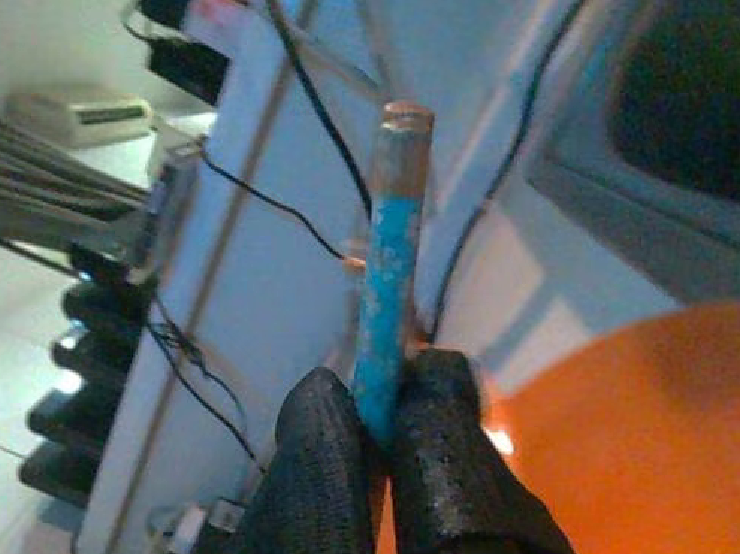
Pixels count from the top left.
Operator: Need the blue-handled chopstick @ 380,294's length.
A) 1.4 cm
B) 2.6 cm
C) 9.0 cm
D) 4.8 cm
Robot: D) 4.8 cm
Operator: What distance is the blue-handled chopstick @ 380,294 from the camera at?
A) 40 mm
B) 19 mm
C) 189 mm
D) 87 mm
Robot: D) 87 mm
